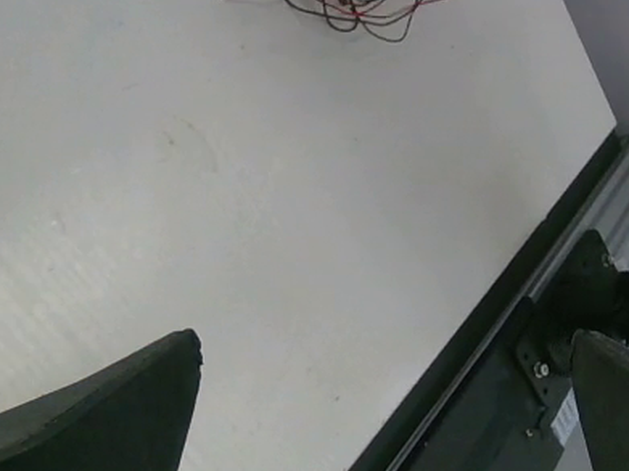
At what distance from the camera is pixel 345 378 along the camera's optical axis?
41.6 centimetres

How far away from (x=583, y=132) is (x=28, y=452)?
67.6 cm

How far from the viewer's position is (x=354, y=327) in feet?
1.404

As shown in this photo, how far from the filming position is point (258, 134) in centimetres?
40.9

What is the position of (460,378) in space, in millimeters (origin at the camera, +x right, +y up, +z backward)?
(115, -114, -486)

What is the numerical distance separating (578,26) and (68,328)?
670mm

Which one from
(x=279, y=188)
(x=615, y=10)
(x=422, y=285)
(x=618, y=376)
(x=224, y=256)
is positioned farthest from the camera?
(x=615, y=10)

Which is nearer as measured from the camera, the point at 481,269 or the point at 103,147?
the point at 103,147

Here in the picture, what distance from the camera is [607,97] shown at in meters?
0.761

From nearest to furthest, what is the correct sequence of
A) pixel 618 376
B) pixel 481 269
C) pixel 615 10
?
pixel 618 376 → pixel 481 269 → pixel 615 10

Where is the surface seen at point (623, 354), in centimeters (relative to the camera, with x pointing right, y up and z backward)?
(6.0, -2.3, -11.7)

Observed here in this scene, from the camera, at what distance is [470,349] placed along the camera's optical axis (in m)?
0.499

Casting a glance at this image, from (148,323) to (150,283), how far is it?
0.071 feet

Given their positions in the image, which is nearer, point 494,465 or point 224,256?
point 224,256

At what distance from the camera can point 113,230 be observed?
1.132ft

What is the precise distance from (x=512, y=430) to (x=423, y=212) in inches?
7.68

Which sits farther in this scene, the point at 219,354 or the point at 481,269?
the point at 481,269

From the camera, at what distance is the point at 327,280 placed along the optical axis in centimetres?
42.1

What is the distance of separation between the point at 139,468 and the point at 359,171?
1.169ft

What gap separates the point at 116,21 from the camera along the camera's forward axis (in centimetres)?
36.6

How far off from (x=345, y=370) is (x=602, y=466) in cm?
30.3

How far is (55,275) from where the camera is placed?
1.066 ft

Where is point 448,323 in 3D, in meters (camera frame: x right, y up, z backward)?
(0.104, -0.070, -0.484)
